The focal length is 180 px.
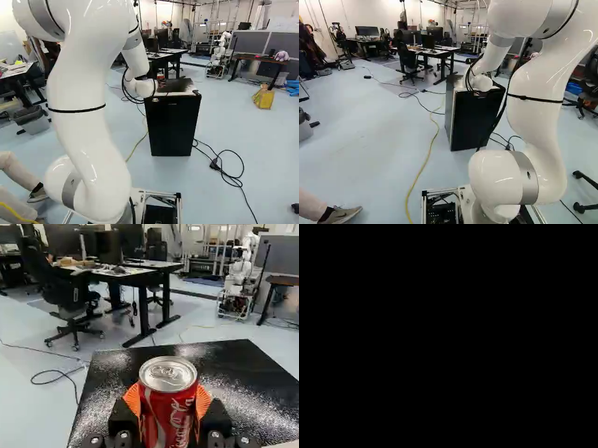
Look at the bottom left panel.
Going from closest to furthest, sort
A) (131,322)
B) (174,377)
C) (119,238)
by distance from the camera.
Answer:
1. (174,377)
2. (119,238)
3. (131,322)

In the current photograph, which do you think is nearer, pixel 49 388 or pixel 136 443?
pixel 136 443

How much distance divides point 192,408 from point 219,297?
10.341 ft

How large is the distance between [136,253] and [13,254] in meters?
3.144

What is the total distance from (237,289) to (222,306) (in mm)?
330

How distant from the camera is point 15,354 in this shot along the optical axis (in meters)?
2.071

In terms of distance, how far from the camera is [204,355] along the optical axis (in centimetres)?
47.6

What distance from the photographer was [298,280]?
8.061 feet

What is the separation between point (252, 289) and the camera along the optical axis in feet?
9.099

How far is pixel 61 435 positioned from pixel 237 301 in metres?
2.784

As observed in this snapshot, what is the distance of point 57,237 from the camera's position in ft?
7.778

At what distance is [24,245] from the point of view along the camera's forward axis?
1706 millimetres

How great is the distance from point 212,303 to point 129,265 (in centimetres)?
205.2

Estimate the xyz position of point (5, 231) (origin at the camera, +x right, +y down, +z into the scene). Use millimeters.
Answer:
(-2627, -1886, 3860)

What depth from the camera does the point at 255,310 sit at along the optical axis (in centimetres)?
314.9

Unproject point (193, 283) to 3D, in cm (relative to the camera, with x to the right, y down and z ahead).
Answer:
(122.4, -140.5, 514.5)

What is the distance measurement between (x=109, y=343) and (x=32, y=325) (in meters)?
1.309

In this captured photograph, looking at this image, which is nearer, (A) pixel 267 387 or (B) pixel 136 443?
(B) pixel 136 443

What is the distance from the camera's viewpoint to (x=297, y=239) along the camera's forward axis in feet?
8.323

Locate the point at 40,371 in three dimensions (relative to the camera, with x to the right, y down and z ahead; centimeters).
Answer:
(-100.9, 33.6, 178.6)

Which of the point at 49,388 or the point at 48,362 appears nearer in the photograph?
the point at 49,388

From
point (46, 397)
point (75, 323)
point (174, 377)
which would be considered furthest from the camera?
point (75, 323)

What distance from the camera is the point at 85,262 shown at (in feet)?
7.636
